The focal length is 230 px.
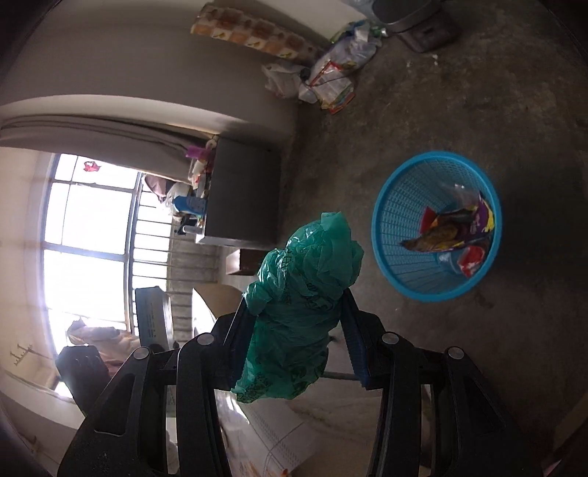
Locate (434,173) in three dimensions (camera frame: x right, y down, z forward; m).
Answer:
(0.248, -0.129, 0.355)

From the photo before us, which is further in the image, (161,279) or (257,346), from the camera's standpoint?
(161,279)

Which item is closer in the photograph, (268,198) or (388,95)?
(388,95)

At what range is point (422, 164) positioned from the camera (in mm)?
354

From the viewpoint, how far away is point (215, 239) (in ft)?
3.559

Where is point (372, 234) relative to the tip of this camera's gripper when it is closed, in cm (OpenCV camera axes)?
(13.8, -5.1, 29.8)

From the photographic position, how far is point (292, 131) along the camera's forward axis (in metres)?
1.206

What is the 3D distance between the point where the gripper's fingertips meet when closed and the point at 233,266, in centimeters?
121.1

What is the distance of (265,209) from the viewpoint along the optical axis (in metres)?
1.210

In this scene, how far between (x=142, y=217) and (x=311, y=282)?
244.0 centimetres

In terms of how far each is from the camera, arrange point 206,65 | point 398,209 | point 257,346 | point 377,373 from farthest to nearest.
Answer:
point 206,65 → point 398,209 → point 257,346 → point 377,373

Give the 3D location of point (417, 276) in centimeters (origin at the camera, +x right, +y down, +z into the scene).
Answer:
(22.5, 6.7, 39.5)

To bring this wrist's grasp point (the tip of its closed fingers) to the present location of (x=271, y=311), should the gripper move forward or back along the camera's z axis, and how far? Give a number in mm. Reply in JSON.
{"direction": "back", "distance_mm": 25}

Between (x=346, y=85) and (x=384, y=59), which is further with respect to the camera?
(x=346, y=85)

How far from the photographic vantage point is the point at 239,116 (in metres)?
1.034

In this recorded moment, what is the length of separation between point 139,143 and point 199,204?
656 millimetres

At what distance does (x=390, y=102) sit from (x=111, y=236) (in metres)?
2.697

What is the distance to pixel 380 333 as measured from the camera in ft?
0.271

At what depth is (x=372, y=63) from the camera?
0.702 m

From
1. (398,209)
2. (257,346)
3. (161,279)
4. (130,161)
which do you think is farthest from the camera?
(161,279)

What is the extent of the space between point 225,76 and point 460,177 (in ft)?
4.033

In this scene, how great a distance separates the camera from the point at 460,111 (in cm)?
42.7

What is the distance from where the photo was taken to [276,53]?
2.986 feet

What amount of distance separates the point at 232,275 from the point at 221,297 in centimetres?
135.8

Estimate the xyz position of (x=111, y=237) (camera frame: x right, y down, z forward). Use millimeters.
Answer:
(-2071, -50, 1817)

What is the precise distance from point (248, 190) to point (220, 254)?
4.322 ft

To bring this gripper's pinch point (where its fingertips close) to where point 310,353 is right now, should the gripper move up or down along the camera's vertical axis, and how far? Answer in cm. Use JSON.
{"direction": "down", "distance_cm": 2.5}
